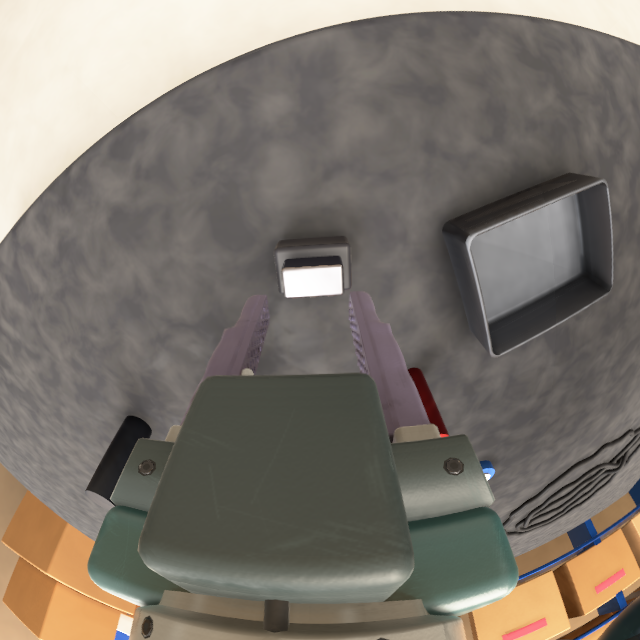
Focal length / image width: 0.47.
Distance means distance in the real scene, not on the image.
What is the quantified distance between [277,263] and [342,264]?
54mm

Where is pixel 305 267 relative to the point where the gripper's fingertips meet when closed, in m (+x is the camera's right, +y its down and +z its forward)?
(-0.004, -0.029, 0.037)

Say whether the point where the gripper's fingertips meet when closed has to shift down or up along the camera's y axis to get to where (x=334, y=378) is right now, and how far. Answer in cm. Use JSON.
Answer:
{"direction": "down", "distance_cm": 1.7}

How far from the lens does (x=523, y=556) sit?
1.895 m

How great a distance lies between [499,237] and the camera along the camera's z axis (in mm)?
249

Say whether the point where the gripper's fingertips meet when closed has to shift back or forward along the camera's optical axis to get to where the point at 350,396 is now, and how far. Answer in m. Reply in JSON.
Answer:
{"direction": "back", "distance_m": 0.123}

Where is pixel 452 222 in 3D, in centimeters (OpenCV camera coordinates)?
(11.6, -8.5, 23.5)

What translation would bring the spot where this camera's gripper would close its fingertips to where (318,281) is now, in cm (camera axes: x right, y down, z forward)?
(0.5, -1.9, 4.1)

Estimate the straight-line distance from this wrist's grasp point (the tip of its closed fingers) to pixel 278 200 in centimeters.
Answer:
12.3

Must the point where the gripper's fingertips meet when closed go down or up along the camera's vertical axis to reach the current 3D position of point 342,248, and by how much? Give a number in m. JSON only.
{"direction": "up", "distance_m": 0.047}

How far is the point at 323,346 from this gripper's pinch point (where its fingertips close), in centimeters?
14.7

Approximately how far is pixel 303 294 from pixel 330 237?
0.203 feet

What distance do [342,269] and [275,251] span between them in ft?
0.185

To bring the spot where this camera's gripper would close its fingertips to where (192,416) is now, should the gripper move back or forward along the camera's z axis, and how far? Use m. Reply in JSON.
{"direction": "back", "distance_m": 0.127}

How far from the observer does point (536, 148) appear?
0.679ft

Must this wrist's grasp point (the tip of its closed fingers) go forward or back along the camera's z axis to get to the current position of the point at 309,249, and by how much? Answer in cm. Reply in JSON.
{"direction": "forward", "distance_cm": 5.6}

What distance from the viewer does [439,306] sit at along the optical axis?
0.290 metres

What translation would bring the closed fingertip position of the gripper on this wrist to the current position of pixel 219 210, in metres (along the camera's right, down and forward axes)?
(-0.083, -0.089, 0.075)

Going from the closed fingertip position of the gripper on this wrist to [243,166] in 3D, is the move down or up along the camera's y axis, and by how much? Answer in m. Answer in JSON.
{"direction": "up", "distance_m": 0.122}

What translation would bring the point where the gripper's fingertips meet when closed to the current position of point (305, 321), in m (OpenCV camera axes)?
(-0.008, 0.009, 0.128)
